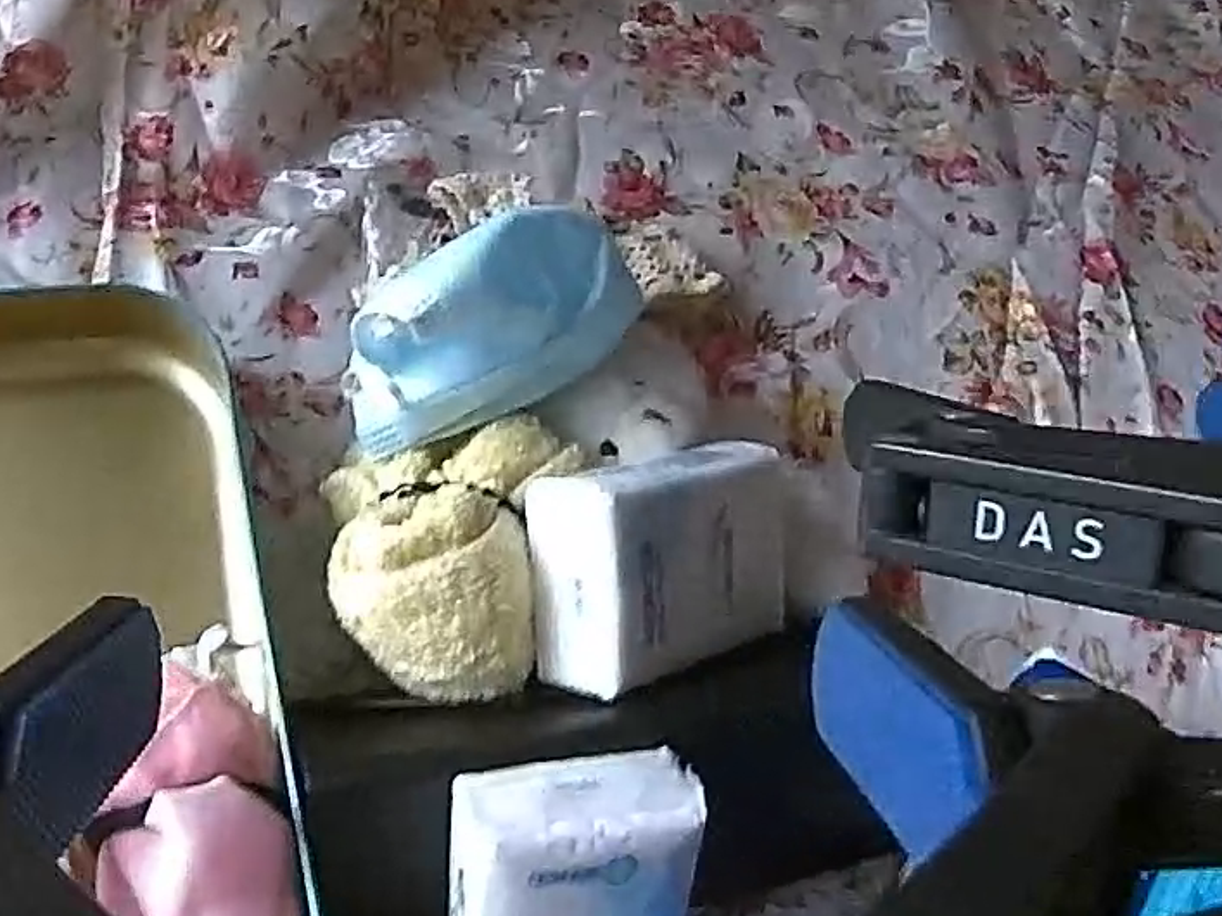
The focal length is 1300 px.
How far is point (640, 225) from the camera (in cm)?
41.8
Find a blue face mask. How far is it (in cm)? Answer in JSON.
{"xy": [517, 305], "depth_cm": 30.8}
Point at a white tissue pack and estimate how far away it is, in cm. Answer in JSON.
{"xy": [566, 858], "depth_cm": 24.3}
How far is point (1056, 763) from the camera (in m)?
0.09
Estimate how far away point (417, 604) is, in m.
0.28
